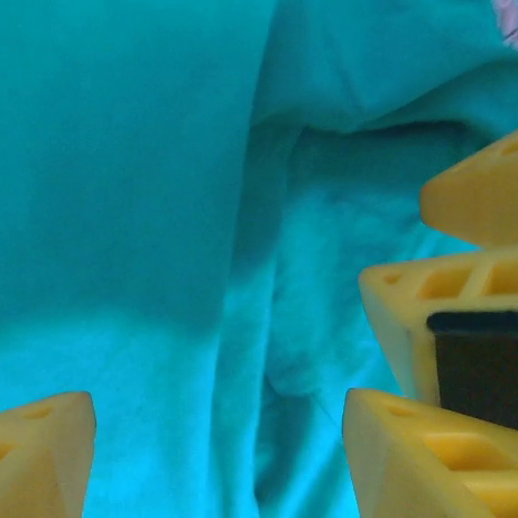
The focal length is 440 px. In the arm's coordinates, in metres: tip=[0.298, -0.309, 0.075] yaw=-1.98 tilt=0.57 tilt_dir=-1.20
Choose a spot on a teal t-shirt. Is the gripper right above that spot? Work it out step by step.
Teal t-shirt: pixel (127, 190)
Spot straight below the gripper: (156, 357)
Error right in the image ≈ -0.008 m
Error up in the image ≈ 0.050 m
Image right, in the arm's axes = (cos(yaw), sin(yaw)) = (cos(-1.98), sin(-1.98)) = (-0.398, -0.917)
Image up, in the arm's axes = (-sin(yaw), cos(yaw)) = (0.917, -0.398)
Move = error right × image right + error up × image up = -0.008 × (-0.398, -0.917) + 0.050 × (0.917, -0.398) = (0.049, -0.013) m
New position = tip + move = (0.298, -0.309) + (0.049, -0.013) = (0.347, -0.322) m
Length of the move = √(0.049² + (-0.013)²) = 0.051 m
Lined up (within 0.02 m)? 0.051 ≥ 0.02, so no
